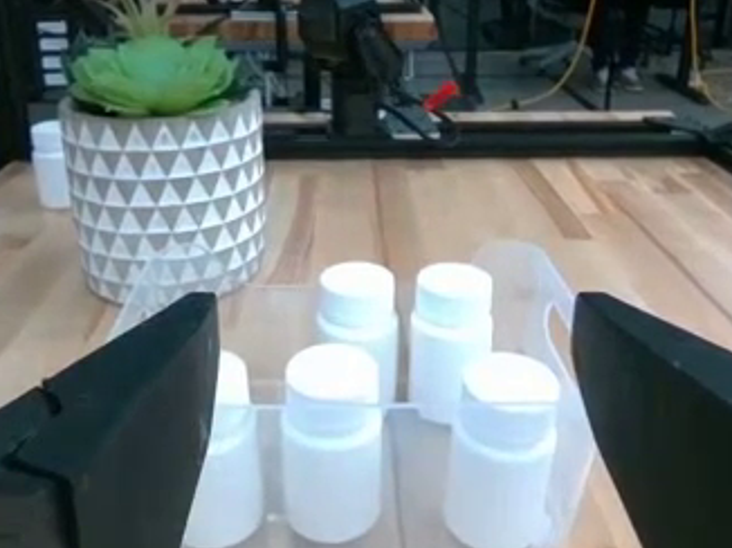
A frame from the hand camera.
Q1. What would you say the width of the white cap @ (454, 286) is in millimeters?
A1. Approximately 33 mm

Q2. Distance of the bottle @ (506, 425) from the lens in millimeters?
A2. Approximately 247 mm

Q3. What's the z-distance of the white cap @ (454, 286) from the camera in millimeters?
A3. Approximately 330 mm

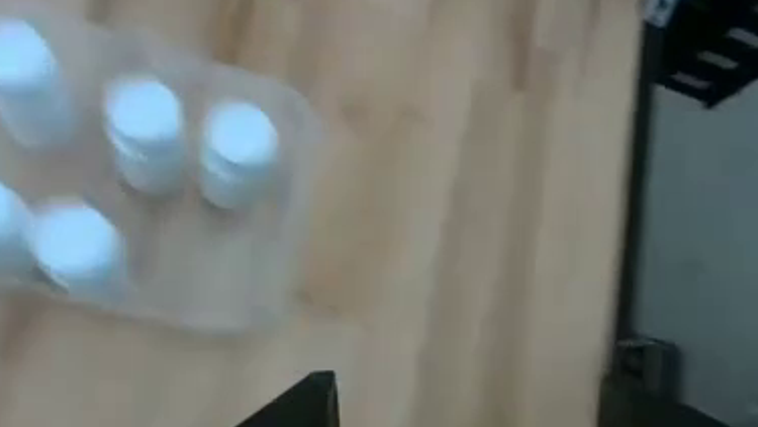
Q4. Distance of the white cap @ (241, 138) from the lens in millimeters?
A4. Approximately 363 mm

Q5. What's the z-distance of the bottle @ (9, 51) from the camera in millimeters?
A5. Approximately 347 mm

